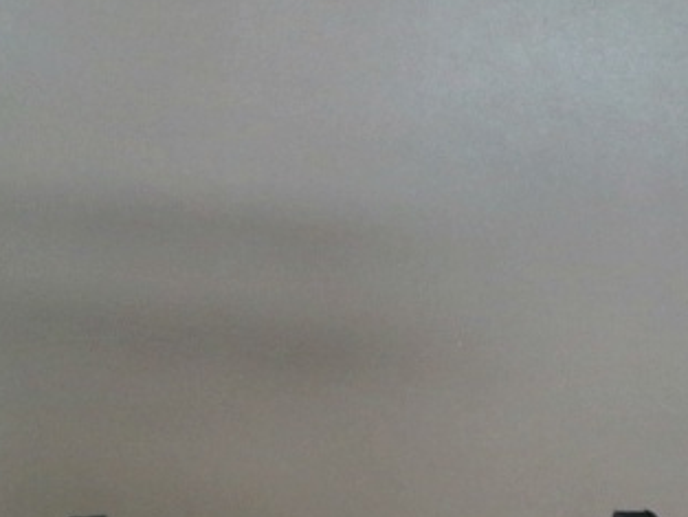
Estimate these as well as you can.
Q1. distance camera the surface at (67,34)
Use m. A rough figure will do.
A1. 0.61

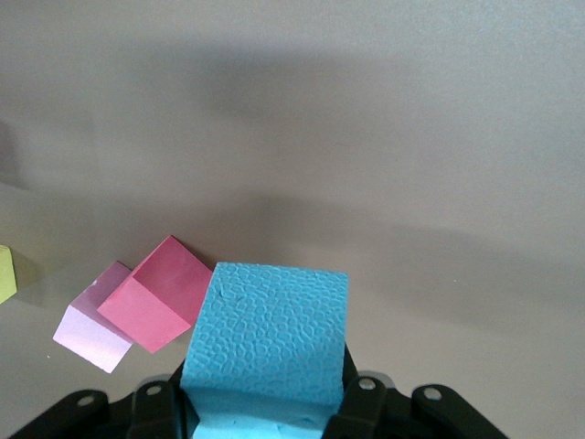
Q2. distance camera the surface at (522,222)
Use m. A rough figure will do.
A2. 0.24

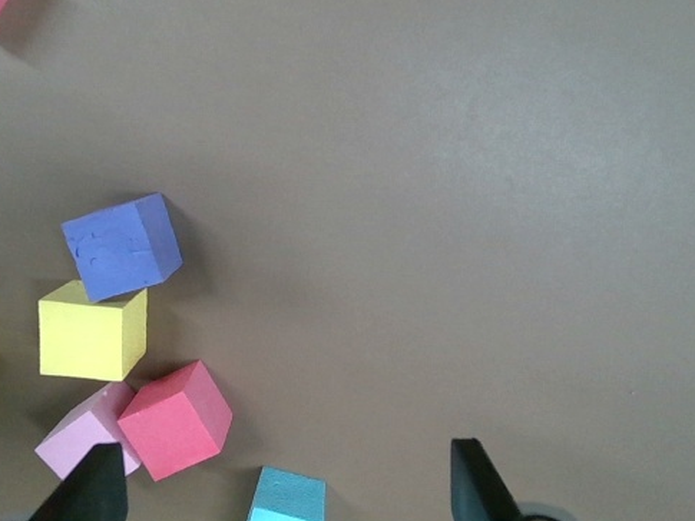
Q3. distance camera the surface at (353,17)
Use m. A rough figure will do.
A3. 0.42

